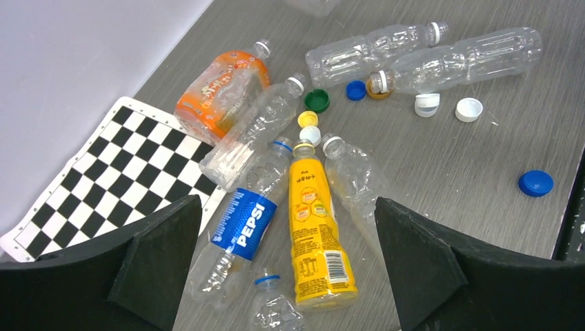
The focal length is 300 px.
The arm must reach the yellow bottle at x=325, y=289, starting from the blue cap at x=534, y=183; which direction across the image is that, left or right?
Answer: Left
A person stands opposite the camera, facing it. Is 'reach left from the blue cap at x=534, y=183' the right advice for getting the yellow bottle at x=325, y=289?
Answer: No
